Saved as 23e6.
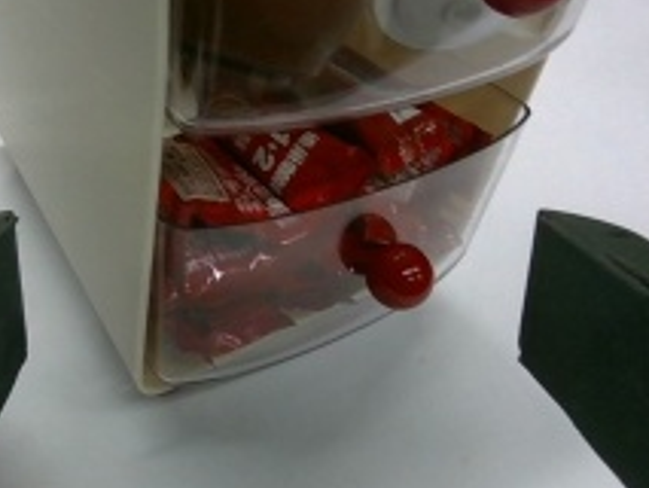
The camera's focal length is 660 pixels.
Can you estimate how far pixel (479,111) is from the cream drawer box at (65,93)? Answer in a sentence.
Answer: The cream drawer box at (65,93) and pixel (479,111) sit about 4.6 inches from each other.
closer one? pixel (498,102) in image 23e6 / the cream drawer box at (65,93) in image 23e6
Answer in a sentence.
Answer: Of pixel (498,102) in image 23e6 and the cream drawer box at (65,93) in image 23e6, nearest the camera position is the cream drawer box at (65,93) in image 23e6.
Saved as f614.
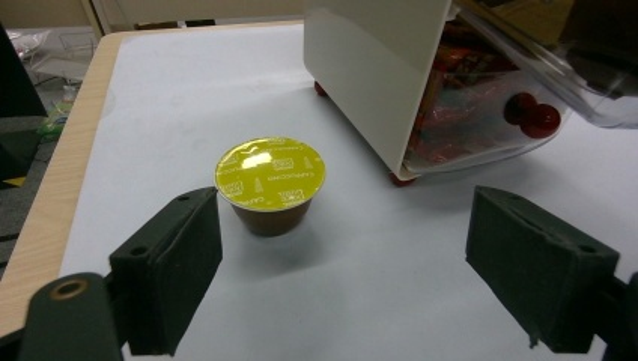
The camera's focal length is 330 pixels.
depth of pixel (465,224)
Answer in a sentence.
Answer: The camera is separated from pixel (465,224) by 7.3 inches.
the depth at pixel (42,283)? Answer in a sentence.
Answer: Pixel (42,283) has a depth from the camera of 6.5 inches.
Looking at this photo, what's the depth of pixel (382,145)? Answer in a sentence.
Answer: Relative to the camera, pixel (382,145) sits at a depth of 7.4 inches.
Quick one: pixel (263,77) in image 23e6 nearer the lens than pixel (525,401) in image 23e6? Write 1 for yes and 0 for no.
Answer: 1
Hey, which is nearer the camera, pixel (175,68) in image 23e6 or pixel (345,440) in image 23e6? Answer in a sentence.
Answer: Out of pixel (175,68) in image 23e6 and pixel (345,440) in image 23e6, closest to the camera is pixel (175,68) in image 23e6.
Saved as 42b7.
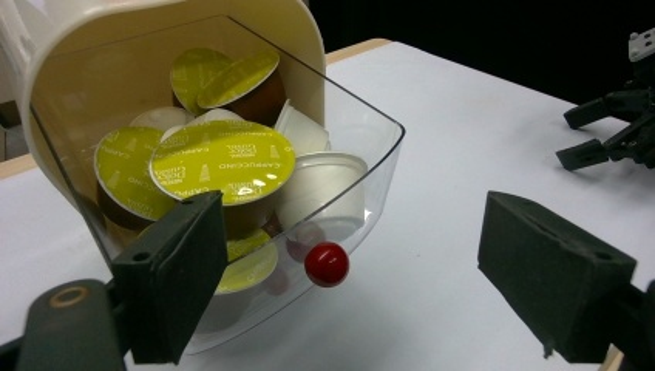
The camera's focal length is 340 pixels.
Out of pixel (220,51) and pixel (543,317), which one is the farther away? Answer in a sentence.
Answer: In terms of distance to the camera, between pixel (220,51) and pixel (543,317) the larger belongs to pixel (220,51).
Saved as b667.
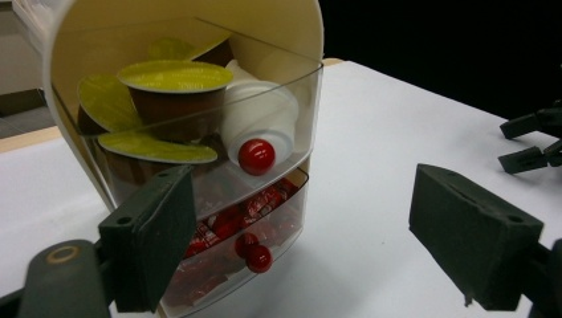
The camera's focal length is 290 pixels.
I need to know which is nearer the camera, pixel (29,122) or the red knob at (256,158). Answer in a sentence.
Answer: In the depth comparison of pixel (29,122) and the red knob at (256,158), the closer one is the red knob at (256,158).
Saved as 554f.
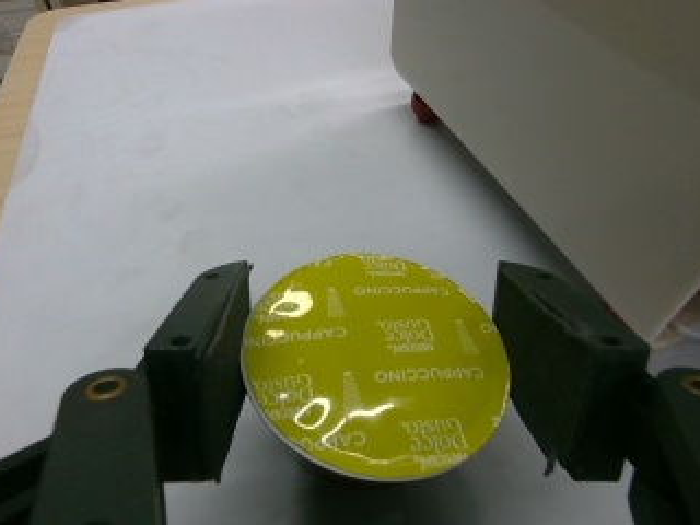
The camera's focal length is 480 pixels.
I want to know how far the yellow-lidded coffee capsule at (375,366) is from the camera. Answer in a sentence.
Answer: The camera sees the yellow-lidded coffee capsule at (375,366) at a depth of 3.3 inches.
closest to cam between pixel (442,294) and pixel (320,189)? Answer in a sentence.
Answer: Pixel (442,294) and pixel (320,189) differ in depth, and the closer of them is pixel (442,294).
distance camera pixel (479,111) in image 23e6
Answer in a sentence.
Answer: As far as I can tell, pixel (479,111) in image 23e6 is 7.9 inches from the camera.
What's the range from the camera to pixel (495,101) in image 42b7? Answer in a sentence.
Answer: Pixel (495,101) in image 42b7 has a depth from the camera of 18.7 inches.
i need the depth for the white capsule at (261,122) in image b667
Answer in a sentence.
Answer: The camera is separated from the white capsule at (261,122) in image b667 by 5.7 inches.
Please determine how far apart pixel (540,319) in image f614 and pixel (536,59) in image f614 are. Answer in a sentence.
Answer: From pixel (540,319) in image f614 to pixel (536,59) in image f614 it is 3.2 inches.
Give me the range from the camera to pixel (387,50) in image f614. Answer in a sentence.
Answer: Along the camera's viewing axis, pixel (387,50) in image f614 is 6.5 inches out.
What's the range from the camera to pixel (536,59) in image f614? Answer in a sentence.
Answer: Pixel (536,59) in image f614 lies at roughly 4.2 inches from the camera.
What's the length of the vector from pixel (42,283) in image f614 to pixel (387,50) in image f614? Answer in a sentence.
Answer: From pixel (42,283) in image f614 to pixel (387,50) in image f614 it is 8.3 inches.
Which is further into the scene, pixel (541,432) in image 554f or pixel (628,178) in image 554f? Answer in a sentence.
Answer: Given pixel (541,432) in image 554f and pixel (628,178) in image 554f, the farther one from the lens is pixel (628,178) in image 554f.
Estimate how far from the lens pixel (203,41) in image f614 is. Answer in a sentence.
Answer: In camera coordinates, pixel (203,41) in image f614 has a depth of 14.7 inches.
